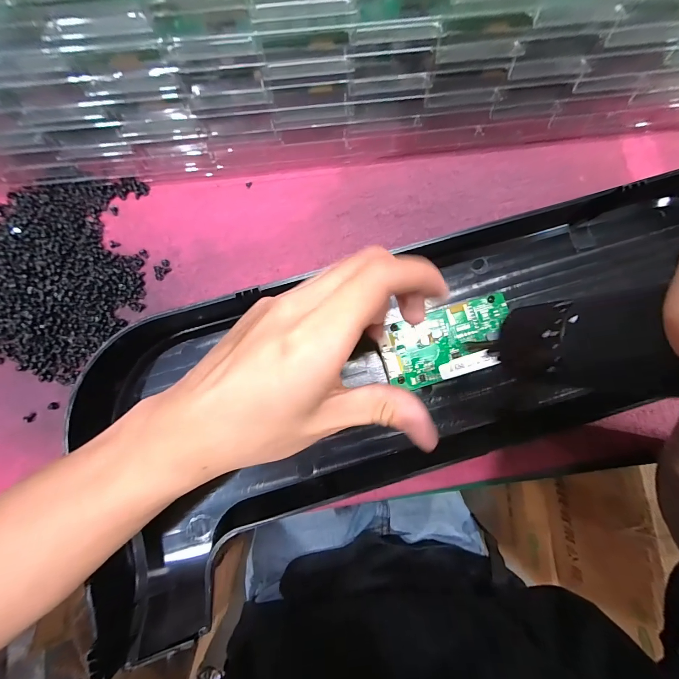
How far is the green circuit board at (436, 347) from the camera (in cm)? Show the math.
Edges: (379, 341), (503, 322)
True span ≈ 8.7 cm
Span in the image = sqrt((503 - 379)^2 + (341 - 322)^2) = 125 px
Focal length ≈ 350 px
Depth = focal length * true span / span in the image = 350 * 8.7 / 125 = 24.4 cm
